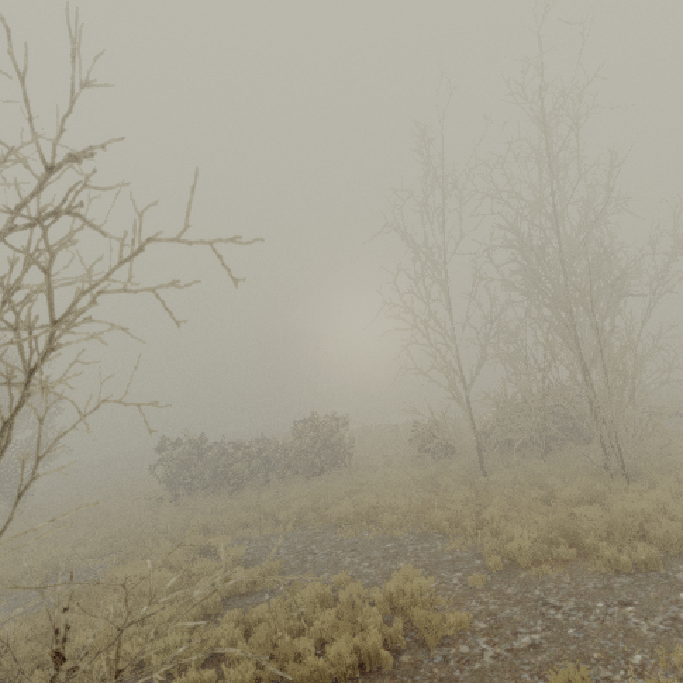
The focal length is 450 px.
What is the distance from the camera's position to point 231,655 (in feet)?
26.5

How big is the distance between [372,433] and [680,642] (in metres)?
28.7

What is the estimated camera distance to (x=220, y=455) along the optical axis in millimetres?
24925

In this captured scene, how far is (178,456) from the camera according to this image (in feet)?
78.6

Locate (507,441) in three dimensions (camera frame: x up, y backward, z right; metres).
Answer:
(-4.84, -21.45, 8.09)

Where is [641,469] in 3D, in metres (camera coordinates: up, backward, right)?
(-4.32, -14.64, 10.10)

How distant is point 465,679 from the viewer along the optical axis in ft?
21.7

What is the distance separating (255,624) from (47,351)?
806 cm

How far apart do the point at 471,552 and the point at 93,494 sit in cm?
2730

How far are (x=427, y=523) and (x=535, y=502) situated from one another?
131 inches

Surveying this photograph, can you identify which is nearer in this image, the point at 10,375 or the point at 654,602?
the point at 10,375

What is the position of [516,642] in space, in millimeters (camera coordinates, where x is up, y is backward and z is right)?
(-4838, -7233, 2827)

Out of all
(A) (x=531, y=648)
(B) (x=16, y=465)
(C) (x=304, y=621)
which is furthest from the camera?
(B) (x=16, y=465)

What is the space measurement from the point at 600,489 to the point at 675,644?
7.11m

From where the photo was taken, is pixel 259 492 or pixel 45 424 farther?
pixel 45 424

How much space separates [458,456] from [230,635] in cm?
1595

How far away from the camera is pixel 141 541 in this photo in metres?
18.1

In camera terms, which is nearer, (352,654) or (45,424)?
(352,654)

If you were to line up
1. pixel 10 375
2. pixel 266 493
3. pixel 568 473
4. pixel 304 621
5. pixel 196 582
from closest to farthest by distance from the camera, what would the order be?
pixel 10 375 → pixel 304 621 → pixel 196 582 → pixel 568 473 → pixel 266 493

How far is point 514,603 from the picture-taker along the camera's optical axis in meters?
8.44

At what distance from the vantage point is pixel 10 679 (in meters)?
9.20

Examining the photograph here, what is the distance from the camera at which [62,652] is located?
108 inches
